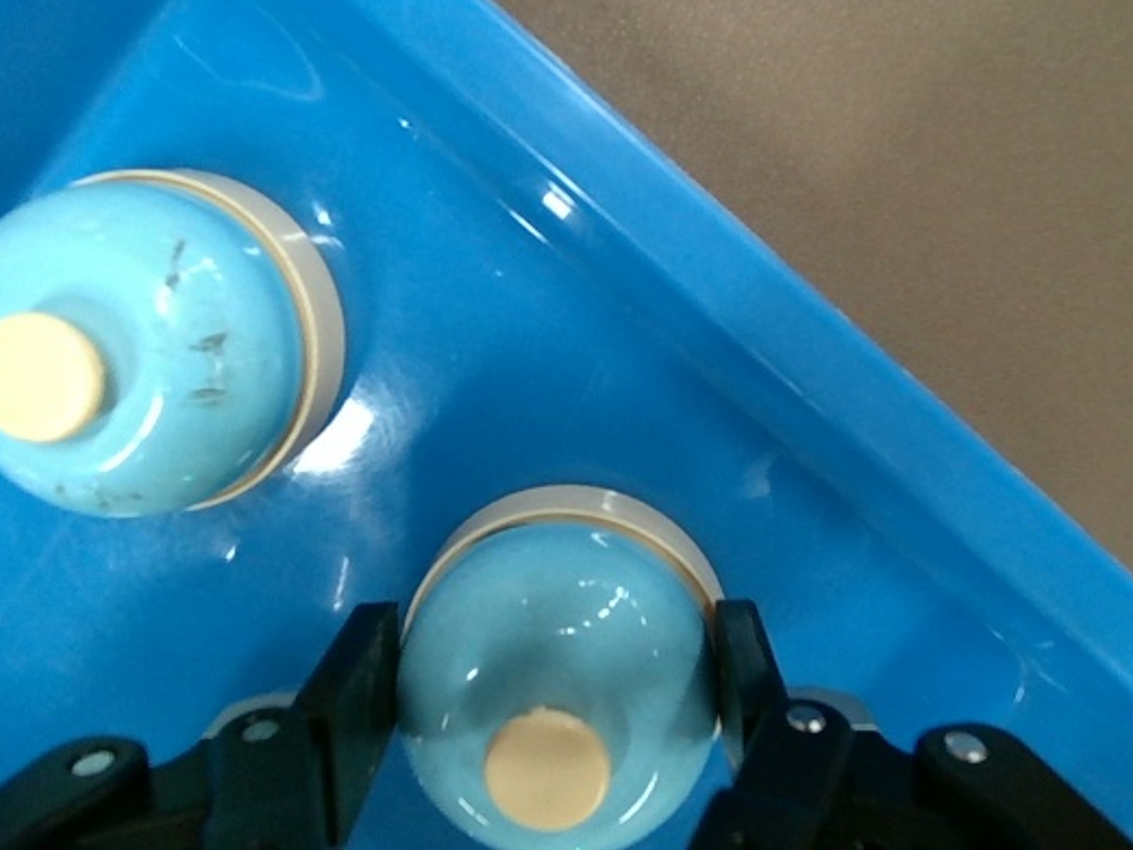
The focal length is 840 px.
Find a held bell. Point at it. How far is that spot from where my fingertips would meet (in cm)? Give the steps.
Where the fingertips would meet: pixel (553, 638), depth ≈ 16.4 cm
Held bell: pixel (562, 679), depth ≈ 13.5 cm
Forward = object depth - fingertip depth = 13.5 - 16.4 = -2.9 cm
Right of the fingertips ≈ 0.3 cm
Down from the fingertips ≈ -0.4 cm
Distance = sqrt(forward^2 + right^2 + down^2) = sqrt((-2.9)^2 + 0.3^2 + (-0.4)^2) = 2.9 cm
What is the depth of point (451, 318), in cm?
16.7
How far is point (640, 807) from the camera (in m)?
0.140
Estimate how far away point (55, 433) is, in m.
0.124
